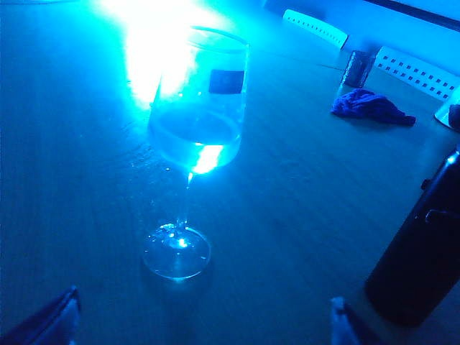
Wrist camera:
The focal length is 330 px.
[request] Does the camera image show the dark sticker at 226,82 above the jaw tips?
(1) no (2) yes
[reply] 2
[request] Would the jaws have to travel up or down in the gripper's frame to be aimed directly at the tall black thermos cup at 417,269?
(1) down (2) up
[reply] 1
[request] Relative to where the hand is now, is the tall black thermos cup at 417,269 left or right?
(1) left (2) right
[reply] 2
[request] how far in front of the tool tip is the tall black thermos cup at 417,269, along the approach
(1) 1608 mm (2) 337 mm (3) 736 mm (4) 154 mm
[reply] 4
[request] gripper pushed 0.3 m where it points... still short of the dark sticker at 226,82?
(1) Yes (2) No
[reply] 2
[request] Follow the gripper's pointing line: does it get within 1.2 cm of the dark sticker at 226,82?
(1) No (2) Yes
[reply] 1
